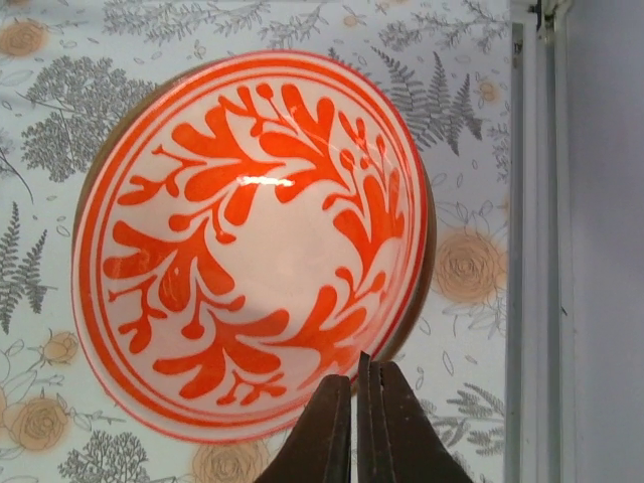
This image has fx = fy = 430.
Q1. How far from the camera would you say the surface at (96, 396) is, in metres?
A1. 0.24 metres

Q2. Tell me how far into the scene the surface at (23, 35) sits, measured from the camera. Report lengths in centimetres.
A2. 30 centimetres

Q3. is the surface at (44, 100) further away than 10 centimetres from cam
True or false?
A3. True

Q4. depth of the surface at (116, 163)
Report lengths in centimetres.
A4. 15 centimetres

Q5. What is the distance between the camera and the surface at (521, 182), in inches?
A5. 11 inches

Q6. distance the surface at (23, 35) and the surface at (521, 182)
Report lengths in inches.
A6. 14 inches

